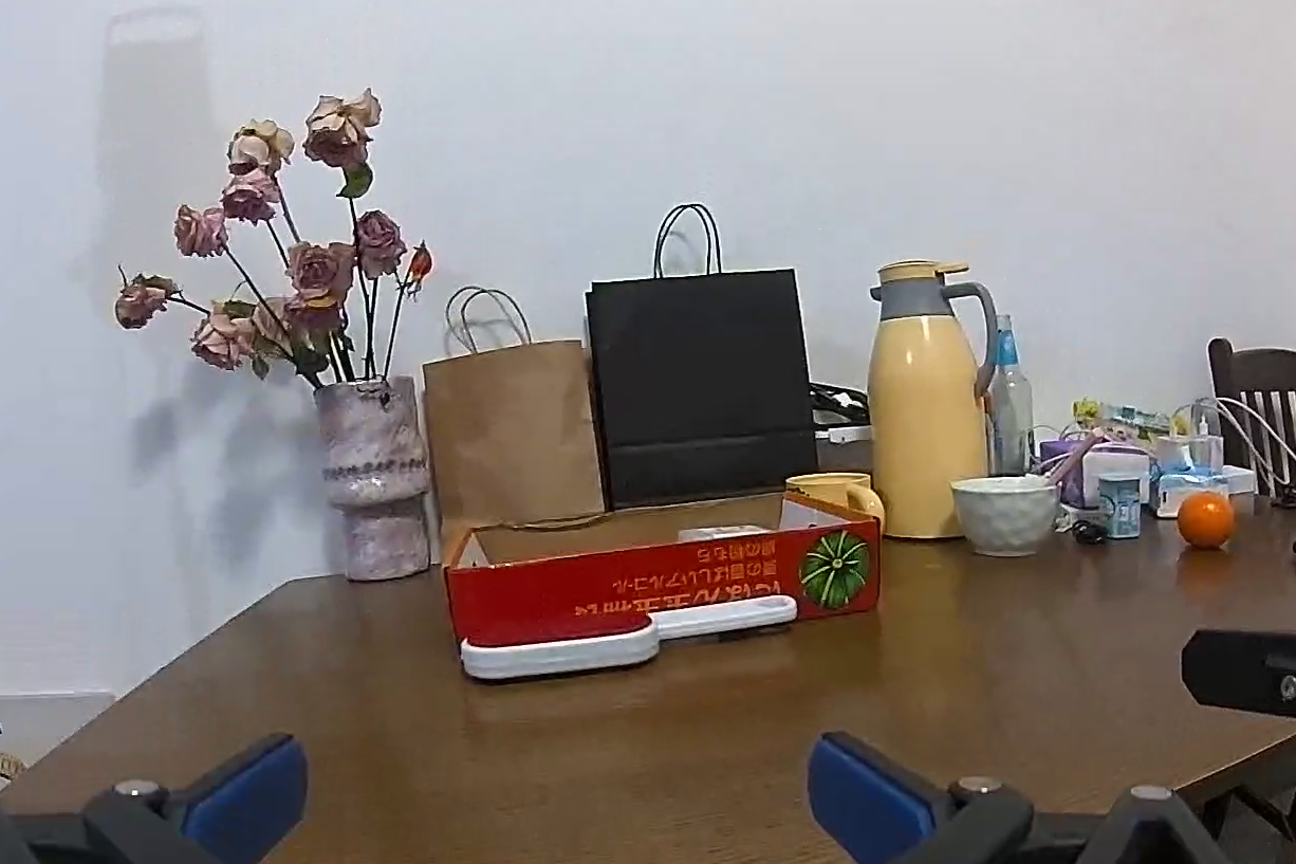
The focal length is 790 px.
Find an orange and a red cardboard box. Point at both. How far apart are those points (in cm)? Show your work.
Orange: at (1207, 514), depth ≈ 57.8 cm
Red cardboard box: at (550, 581), depth ≈ 55.3 cm
Gap in the image plane ≈ 64.0 cm
Depth gap = 57.8 − 55.3 = 2.5 cm
Straight-line distance = √(gap in the image plane² + depth gap²) = √(64.0² + 2.5²) = 64.0 cm
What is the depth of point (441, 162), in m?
0.958
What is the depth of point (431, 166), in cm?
95.9
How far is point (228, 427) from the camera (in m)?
1.012
